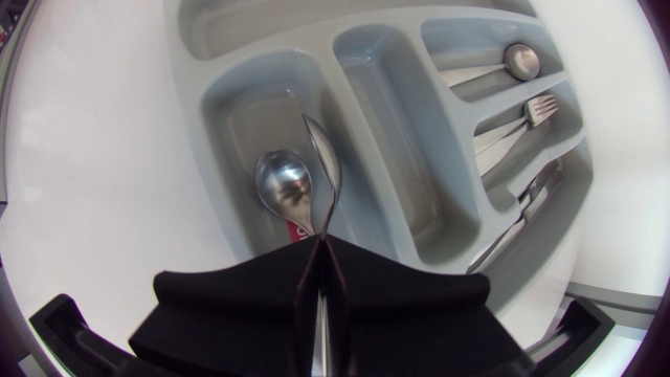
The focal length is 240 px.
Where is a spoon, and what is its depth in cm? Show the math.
Pixel: (283, 174)
Opposite edges: (281, 149), (284, 218)
Span in pixels = √((284 - 281)² + (218 - 149)²) = 69 px
True span ≈ 3.3 cm
Depth = focal length × true span / span in pixels = 240 × 3.3 / 69 = 11.5 cm
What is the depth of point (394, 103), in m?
0.132
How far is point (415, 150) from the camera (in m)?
0.131
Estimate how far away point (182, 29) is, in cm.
9.8
